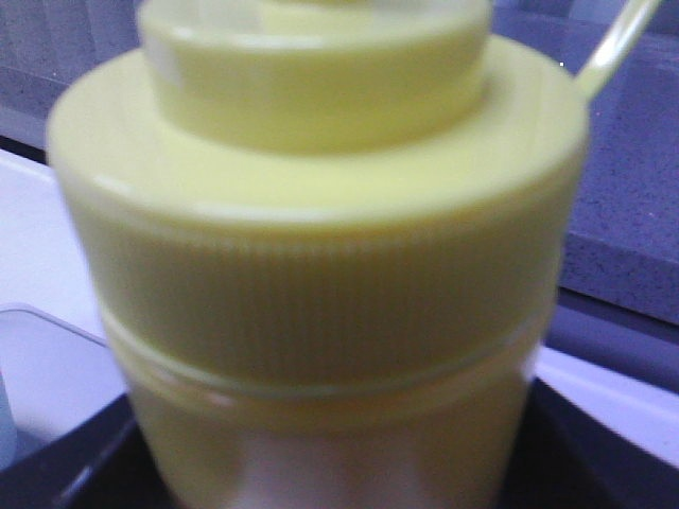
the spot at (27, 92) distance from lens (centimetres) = 46.3
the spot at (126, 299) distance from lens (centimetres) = 6.0
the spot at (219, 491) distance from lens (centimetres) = 6.3
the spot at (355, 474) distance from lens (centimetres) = 6.0
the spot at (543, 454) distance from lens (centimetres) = 7.0
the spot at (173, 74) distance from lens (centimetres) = 6.1
